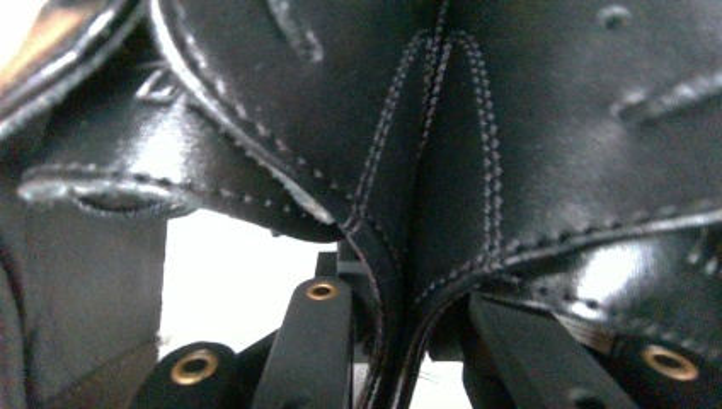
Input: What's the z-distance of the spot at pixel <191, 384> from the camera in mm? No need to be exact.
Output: 53
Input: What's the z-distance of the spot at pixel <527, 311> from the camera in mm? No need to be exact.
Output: 68
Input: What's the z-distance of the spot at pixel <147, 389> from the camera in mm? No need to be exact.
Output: 52
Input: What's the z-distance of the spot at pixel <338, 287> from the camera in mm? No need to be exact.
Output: 77
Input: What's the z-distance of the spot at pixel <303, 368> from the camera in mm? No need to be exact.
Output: 54
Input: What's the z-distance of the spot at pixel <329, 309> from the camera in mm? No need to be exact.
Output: 69
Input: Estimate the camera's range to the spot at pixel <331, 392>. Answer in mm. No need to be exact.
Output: 50
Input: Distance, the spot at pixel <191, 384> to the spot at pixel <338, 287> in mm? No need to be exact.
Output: 32
